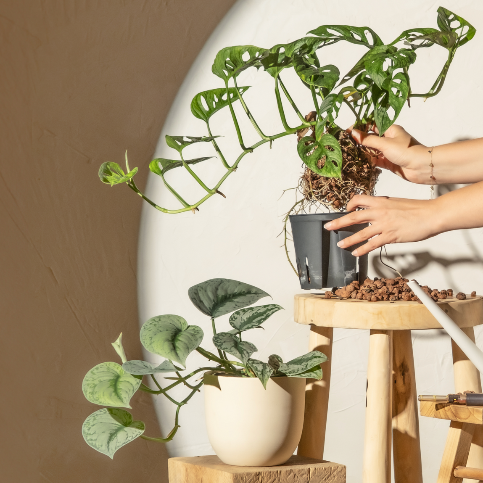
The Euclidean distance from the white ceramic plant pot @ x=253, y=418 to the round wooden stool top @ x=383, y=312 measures 0.27 m.
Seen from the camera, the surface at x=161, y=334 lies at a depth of 1.23 m.
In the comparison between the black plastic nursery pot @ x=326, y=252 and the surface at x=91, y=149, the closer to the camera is the black plastic nursery pot @ x=326, y=252.
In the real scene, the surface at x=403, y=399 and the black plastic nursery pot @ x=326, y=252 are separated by 0.29 m, point to point.
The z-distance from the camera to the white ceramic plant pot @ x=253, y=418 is 1.22 m.
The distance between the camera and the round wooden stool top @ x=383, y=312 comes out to 1.31 m.
